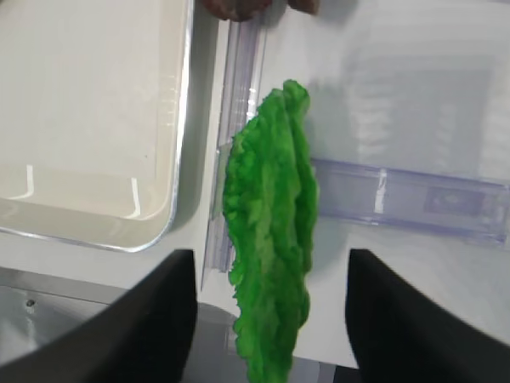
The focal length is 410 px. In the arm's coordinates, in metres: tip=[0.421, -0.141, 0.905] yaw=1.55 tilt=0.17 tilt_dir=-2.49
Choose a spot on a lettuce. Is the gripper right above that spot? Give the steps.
Lettuce: pixel (272, 247)
Going straight down, the gripper lands at: (280, 232)
Gap right in the image ≈ -0.003 m
Gap up in the image ≈ -0.007 m
Image right, in the arm's axes = (cos(yaw), sin(yaw)) = (cos(1.55), sin(1.55)) = (0.021, 1.000)
Image up, in the arm's axes = (-sin(yaw), cos(yaw)) = (-1.000, 0.021)
Move = gap right × image right + gap up × image up = -0.003 × (0.021, 1.000) + (-0.007) × (-1.000, 0.021) = (0.007, -0.003) m
Target = tip + move = (0.421, -0.141) + (0.007, -0.003) = (0.428, -0.144) m
Length of the move = √(0.007² + (-0.003)²) = 0.008 m
Lined up (within 0.02 m)? 0.008 < 0.02, so yes
